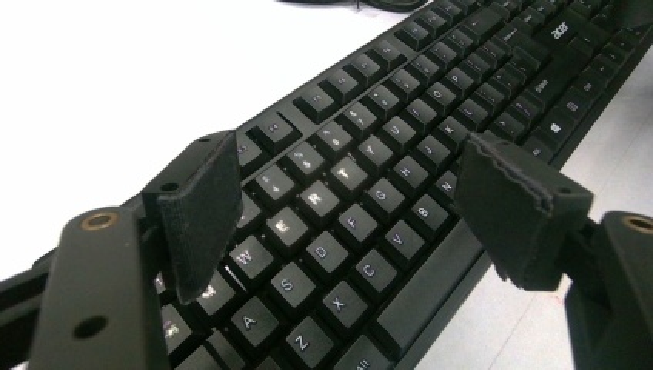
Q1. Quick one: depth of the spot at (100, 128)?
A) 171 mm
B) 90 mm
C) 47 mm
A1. A)

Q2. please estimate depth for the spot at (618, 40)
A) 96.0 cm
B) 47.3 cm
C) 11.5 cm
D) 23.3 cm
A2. D)

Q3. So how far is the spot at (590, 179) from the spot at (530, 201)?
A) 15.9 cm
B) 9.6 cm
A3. A)

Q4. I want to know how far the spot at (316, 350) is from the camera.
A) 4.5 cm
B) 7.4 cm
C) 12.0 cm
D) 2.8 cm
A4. C)

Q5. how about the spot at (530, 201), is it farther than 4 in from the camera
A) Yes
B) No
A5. B)

